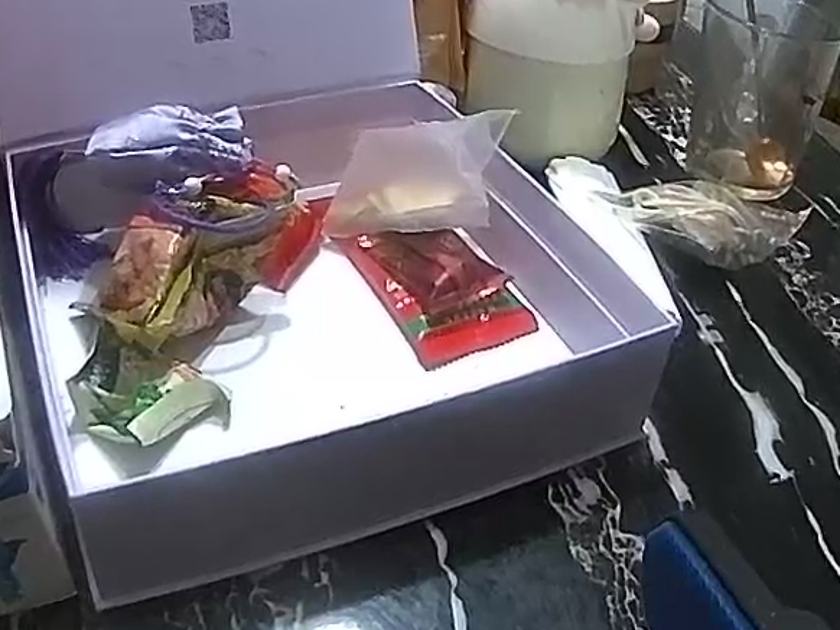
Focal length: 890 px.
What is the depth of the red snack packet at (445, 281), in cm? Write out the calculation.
Actual span ≈ 4.7 cm
Edges: (394, 317), (482, 256)
Span in the image = √((482 − 394)² + (317 − 256)²) = 107 px
Depth = focal length × actual span / span in the image = 890 × 4.7 / 107 = 39.1 cm
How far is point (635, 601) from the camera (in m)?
0.274
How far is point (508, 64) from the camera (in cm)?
46.1
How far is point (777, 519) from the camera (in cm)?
29.6
